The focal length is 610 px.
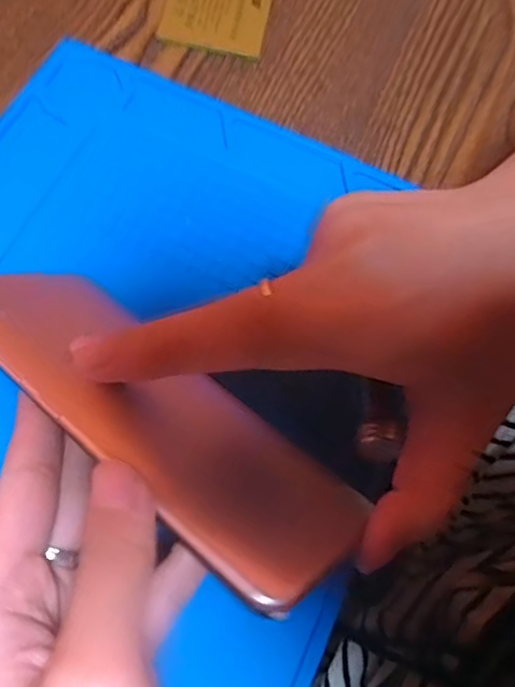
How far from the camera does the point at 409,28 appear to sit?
0.373 metres

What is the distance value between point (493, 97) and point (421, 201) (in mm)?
197

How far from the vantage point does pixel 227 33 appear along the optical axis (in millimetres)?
343

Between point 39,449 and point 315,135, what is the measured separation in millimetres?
225

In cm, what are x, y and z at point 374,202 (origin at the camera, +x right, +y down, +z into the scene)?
(3.1, -3.9, 19.0)

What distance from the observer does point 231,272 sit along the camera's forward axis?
27.7 cm

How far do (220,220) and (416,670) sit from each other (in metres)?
0.310

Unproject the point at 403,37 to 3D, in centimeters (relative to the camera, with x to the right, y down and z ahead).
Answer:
(7.3, -16.2, 37.0)

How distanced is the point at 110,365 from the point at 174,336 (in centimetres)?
1.7

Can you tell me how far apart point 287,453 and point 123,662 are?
0.098 metres

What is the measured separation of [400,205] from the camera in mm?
193

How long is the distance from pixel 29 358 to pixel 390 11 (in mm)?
306

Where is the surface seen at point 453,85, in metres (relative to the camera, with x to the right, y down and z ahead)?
(0.095, -0.129, 0.354)

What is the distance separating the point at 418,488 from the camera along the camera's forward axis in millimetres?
180

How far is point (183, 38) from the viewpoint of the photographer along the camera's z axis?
13.31 inches

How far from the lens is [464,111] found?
0.350 metres

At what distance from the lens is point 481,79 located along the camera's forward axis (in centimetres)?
36.0

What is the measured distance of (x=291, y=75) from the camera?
0.343 meters
